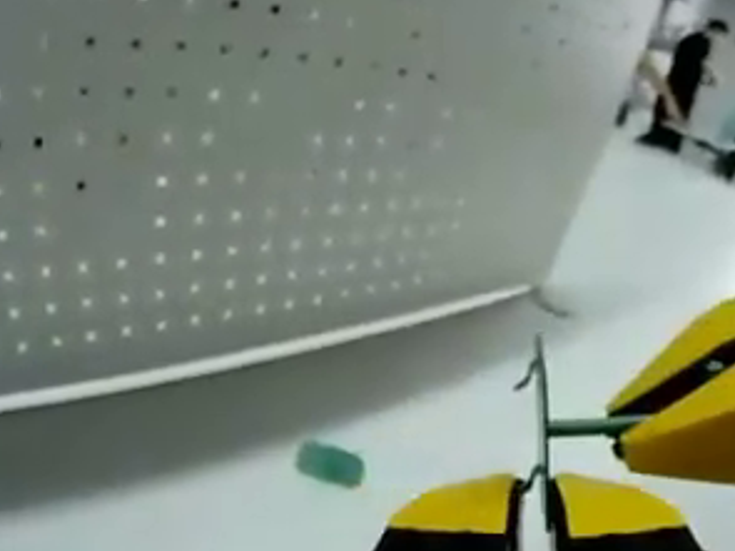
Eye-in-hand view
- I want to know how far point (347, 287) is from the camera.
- Around 43.2 cm.
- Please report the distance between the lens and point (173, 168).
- Point (173, 168) sits about 29.3 cm away.
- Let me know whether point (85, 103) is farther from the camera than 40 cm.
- No.
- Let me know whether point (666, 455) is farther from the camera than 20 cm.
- No.
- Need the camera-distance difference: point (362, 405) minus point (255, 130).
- 9.1 cm more distance.
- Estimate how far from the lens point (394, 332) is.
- Close to 48.6 cm.
